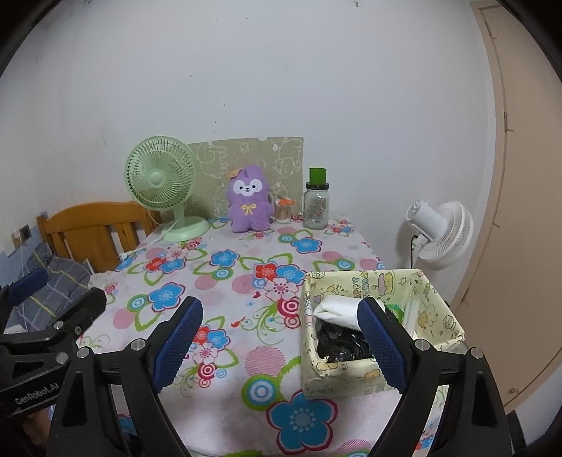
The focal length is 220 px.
Say the depth of pixel 193,168.
(A) 25.0 centimetres (B) 112.6 centimetres (C) 238.7 centimetres (D) 53.1 centimetres
(D)
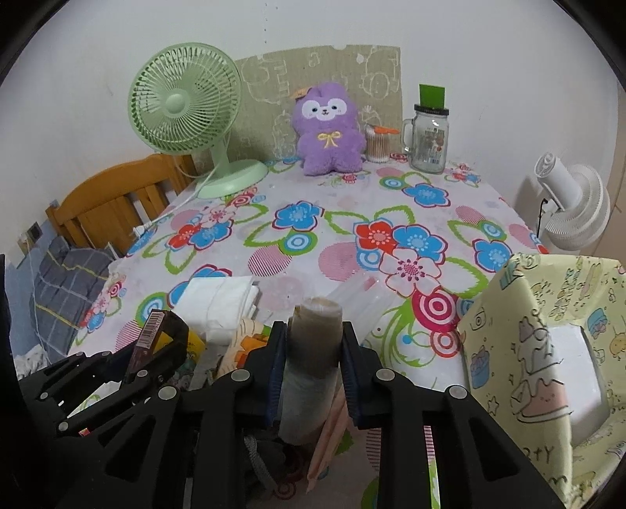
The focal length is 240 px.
Say the depth of pixel 163,216.
(A) 9.6 centimetres (B) 42.9 centimetres (C) 20.3 centimetres
(B)
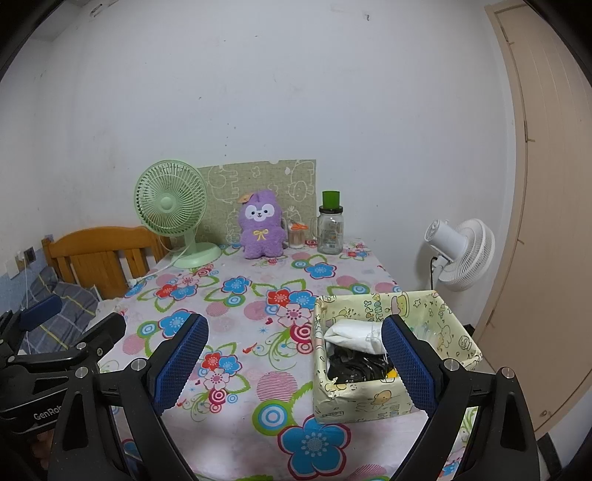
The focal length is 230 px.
Say the depth of pixel 246,369.
(A) 31.3 centimetres (B) 15.1 centimetres (C) 64.9 centimetres (D) 134.4 centimetres
(A)
